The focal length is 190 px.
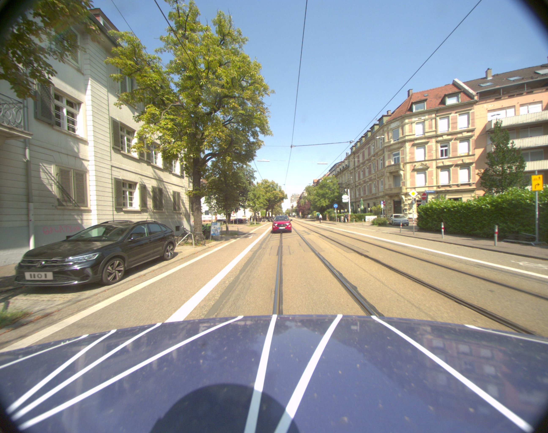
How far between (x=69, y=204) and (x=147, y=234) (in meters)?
5.46

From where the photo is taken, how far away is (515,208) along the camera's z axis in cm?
877

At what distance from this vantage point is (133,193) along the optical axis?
1210 centimetres

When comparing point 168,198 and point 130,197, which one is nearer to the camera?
point 130,197

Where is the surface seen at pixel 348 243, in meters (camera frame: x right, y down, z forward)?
(4.34, 1.46, 11.37)

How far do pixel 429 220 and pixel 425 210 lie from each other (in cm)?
97

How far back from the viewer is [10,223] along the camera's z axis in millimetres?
6663

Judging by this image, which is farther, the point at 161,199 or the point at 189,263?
the point at 161,199

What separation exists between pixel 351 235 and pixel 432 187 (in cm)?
1994

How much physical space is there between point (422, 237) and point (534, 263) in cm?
681

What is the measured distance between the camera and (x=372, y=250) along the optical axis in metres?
8.92

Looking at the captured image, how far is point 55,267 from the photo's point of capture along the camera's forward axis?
3925mm

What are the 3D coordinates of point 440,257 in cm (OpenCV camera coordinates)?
(641, 149, 745)

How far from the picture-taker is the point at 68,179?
848 centimetres

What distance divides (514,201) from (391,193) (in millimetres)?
21227

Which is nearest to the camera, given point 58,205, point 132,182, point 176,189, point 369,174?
point 58,205

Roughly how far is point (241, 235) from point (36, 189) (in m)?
12.9

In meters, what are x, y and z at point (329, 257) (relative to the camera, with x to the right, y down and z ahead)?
(2.19, 1.57, 7.81)

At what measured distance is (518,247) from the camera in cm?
842

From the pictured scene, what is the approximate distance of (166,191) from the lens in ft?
50.1

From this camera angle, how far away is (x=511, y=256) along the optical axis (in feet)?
23.8

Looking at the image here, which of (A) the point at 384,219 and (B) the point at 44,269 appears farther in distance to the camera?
(A) the point at 384,219

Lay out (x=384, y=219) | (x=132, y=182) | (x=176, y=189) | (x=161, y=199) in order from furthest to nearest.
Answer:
(x=384, y=219)
(x=176, y=189)
(x=161, y=199)
(x=132, y=182)
